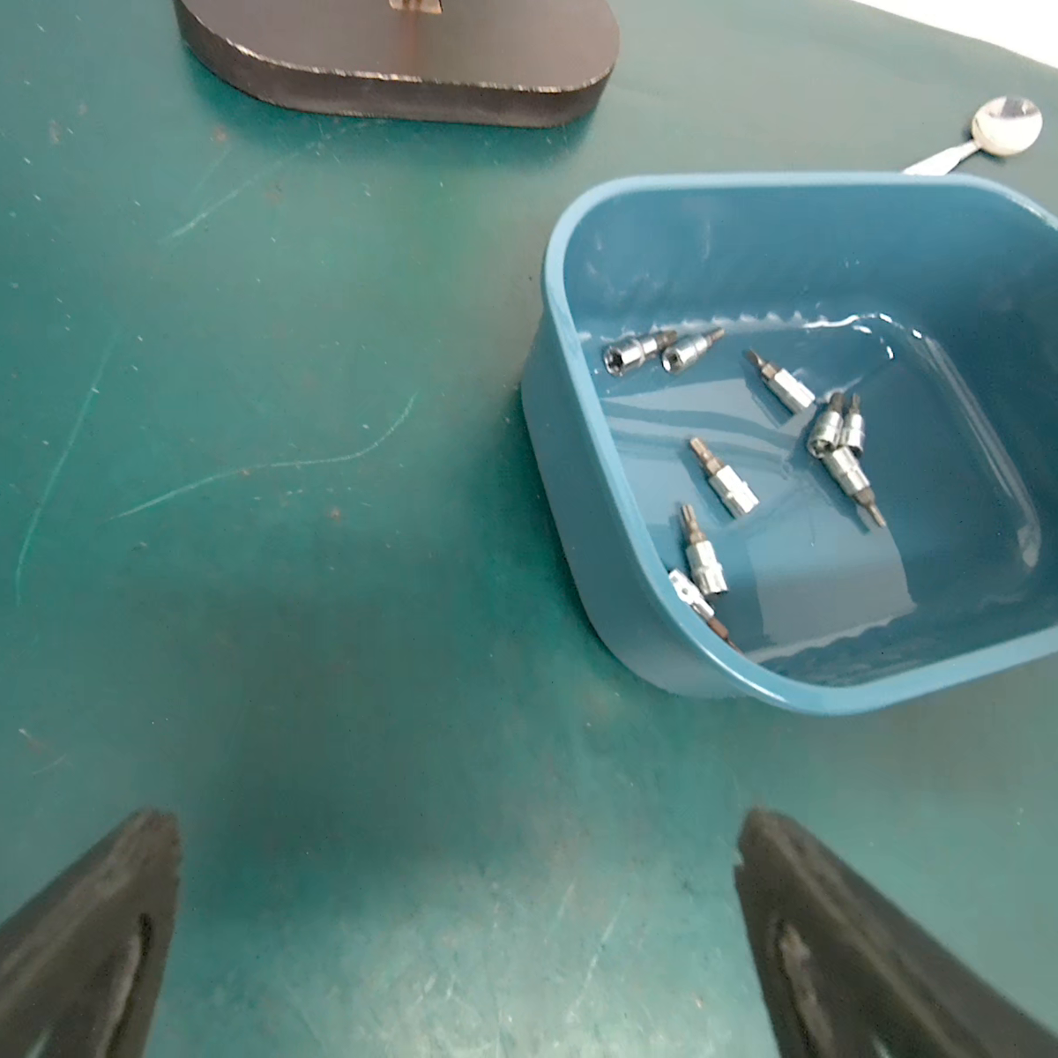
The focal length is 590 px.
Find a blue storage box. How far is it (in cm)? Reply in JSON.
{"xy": [1048, 457], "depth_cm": 24.5}
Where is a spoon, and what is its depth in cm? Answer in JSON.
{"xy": [1008, 122], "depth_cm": 36.9}
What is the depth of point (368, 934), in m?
0.159
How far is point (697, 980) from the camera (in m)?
0.170
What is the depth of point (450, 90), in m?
0.265
